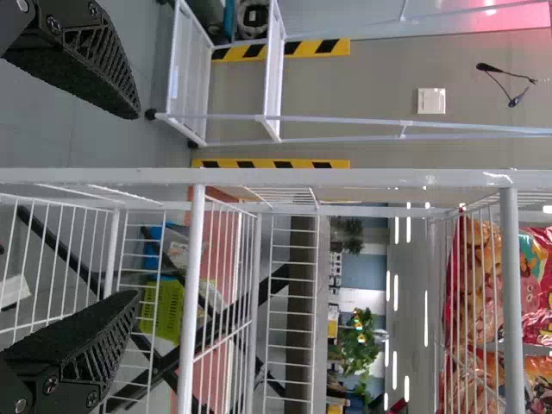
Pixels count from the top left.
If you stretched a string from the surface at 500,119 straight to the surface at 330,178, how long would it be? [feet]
5.1 feet

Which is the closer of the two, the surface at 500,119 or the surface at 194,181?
the surface at 194,181

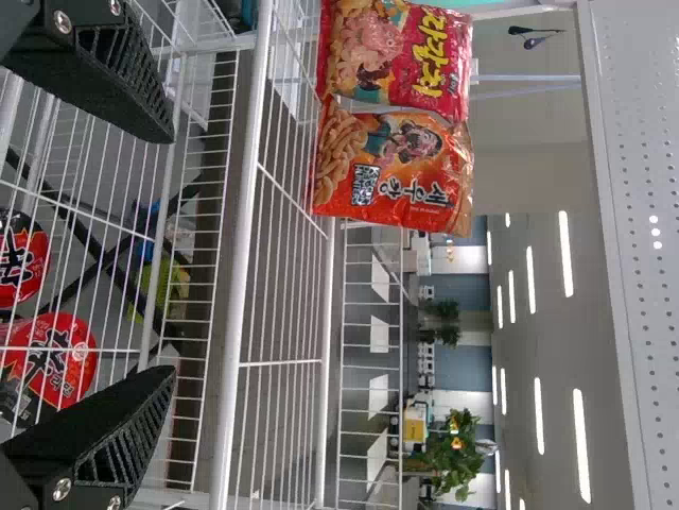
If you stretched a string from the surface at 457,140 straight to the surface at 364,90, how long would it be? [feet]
0.5 feet

